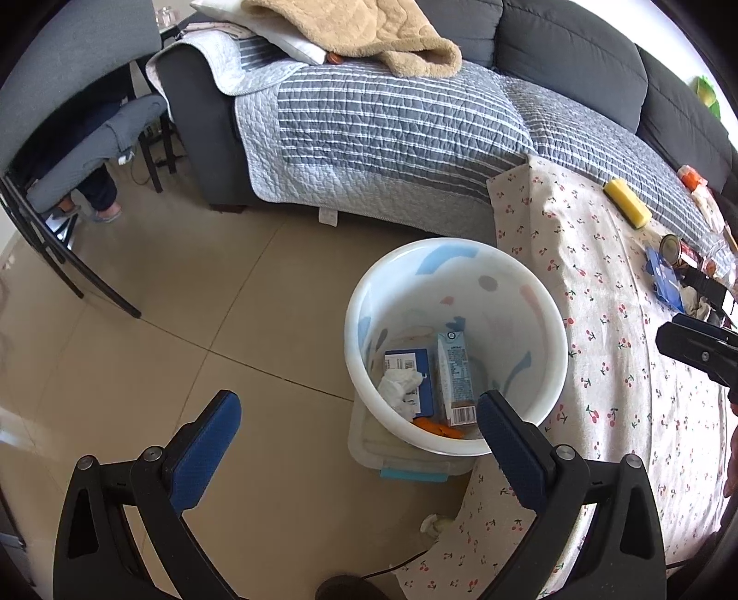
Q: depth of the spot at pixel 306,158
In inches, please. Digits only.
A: 18.6
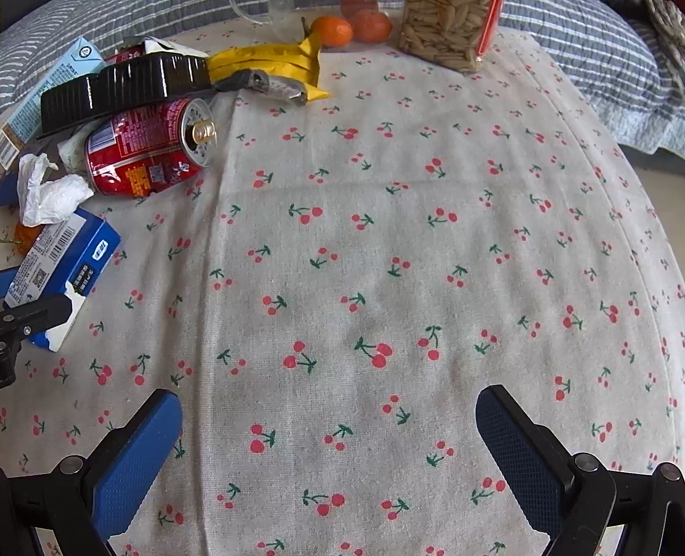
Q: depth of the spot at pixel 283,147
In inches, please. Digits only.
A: 8.5
